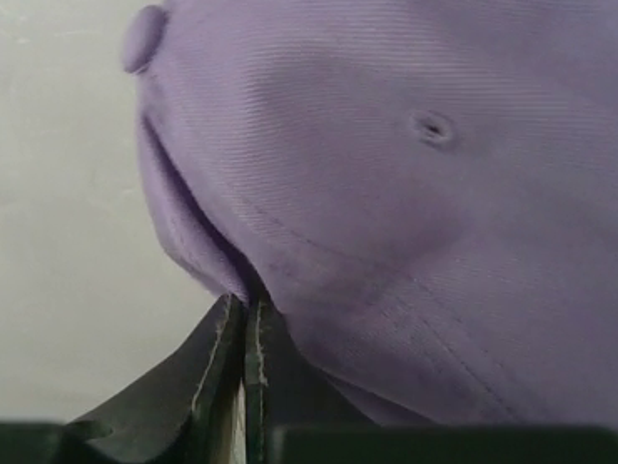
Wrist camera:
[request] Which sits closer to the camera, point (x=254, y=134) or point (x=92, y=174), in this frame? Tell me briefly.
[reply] Point (x=254, y=134) sits closer.
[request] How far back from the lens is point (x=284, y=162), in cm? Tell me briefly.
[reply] 14.5 cm, roughly.
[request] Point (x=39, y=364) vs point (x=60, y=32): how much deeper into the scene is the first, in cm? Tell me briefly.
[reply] It's 21.4 cm deeper.
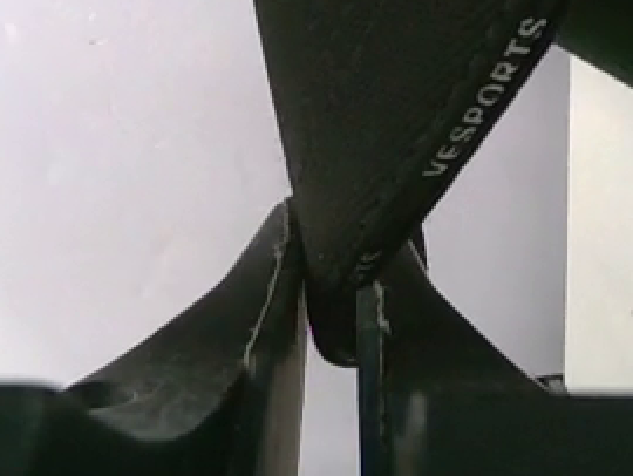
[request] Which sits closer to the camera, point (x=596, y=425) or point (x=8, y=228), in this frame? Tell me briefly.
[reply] Point (x=596, y=425) sits closer.
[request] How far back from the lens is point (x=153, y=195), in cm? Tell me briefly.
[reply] 74.3 cm, roughly.
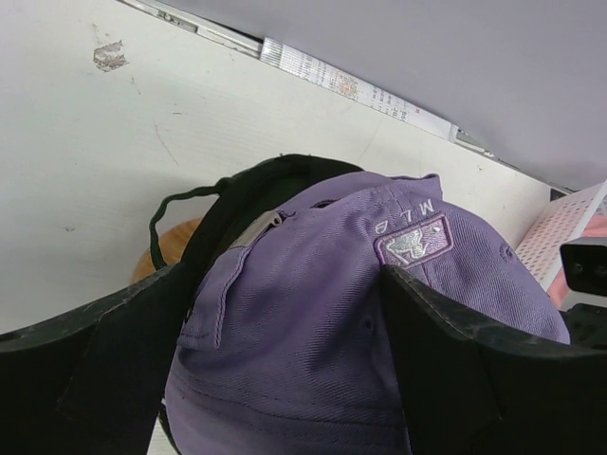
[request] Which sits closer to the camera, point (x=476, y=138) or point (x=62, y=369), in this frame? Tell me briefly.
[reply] Point (x=62, y=369) sits closer.
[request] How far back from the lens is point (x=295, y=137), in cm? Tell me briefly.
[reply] 40.9 cm, roughly.
